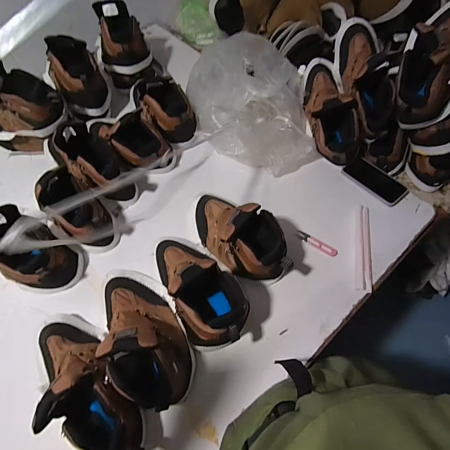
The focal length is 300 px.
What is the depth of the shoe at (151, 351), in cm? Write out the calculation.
Edges: (108, 280), (178, 403)
True size across the view ≈ 26.7 cm
Apparent size = √((178 - 108)² + (403 - 280)²) = 142 px
Depth = focal length × true size / apparent size = 300 × 26.7 / 142 = 56.4 cm
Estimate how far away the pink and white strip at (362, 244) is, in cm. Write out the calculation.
Edges: (364, 206), (364, 291)
True size across the view ≈ 19.8 cm
Apparent size = 291 - 206 = 85 px
Depth = focal length × true size / apparent size = 300 × 19.8 / 85 = 69.9 cm
